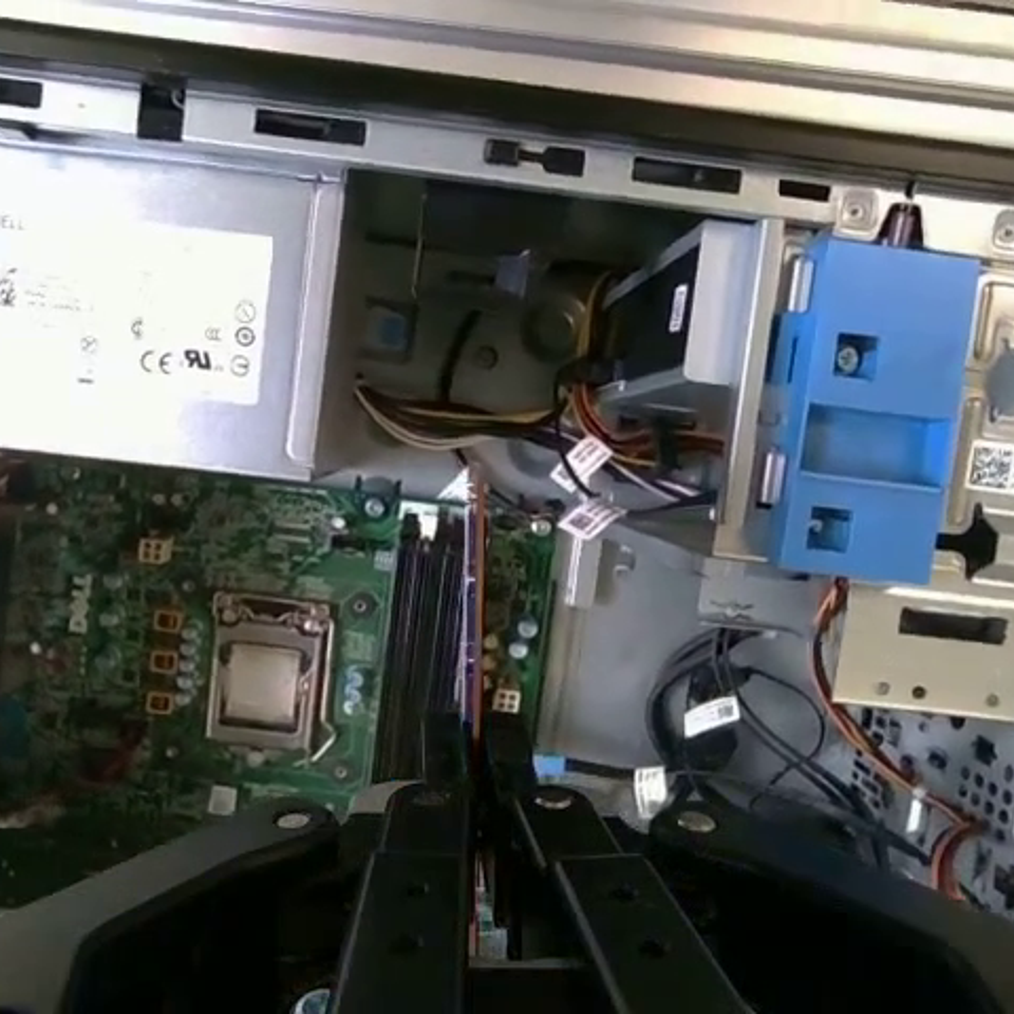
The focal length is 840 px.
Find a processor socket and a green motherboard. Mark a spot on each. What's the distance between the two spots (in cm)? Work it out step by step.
Processor socket: at (269, 655), depth ~ 36.0 cm
Green motherboard: at (203, 628), depth ~ 36.3 cm
Gap in the image plane ~ 3.1 cm
Depth gap = 36.3 - 36.0 = 0.3 cm
Total distance = sqrt(gap in the image plane**2 + depth gap**2) = sqrt(3.1**2 + 0.3**2) = 3.1 cm
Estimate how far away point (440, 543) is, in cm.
35.5
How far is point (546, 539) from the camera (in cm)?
36.3
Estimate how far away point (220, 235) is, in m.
0.211
